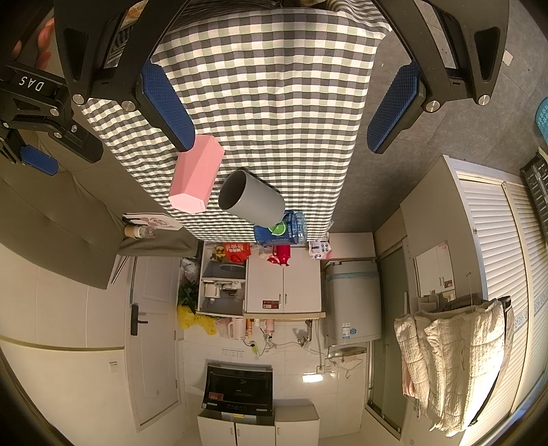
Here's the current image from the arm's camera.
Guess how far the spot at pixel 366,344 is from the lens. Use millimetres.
1879 mm
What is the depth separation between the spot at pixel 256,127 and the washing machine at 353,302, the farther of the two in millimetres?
1463 mm
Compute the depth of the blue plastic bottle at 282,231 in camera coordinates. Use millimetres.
448 mm
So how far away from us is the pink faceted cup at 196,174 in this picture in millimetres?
242 mm
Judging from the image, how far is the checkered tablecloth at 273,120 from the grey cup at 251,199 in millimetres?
124 mm
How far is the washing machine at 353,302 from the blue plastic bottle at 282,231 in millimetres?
1636 mm
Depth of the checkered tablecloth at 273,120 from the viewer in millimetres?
249 mm
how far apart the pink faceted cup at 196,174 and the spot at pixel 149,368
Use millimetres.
2004 mm
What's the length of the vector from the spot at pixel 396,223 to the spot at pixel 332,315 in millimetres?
1011 mm
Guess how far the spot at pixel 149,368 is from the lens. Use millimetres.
1173 mm
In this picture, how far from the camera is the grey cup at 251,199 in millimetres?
318 mm
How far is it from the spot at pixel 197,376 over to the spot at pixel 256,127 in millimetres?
2657 mm
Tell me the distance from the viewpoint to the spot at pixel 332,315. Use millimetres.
1758 mm
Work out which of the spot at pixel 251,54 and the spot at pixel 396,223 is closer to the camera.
The spot at pixel 251,54
